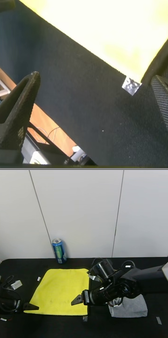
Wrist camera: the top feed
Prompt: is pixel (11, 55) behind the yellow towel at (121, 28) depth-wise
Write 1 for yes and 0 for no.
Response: 1

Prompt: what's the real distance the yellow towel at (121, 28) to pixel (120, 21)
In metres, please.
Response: 0.007 m

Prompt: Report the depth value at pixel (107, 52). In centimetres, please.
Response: 18.8 cm

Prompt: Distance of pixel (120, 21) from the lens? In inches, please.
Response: 6.6 in

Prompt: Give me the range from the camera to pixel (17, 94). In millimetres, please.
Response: 99 mm

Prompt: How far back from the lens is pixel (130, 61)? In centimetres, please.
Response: 17.3 cm

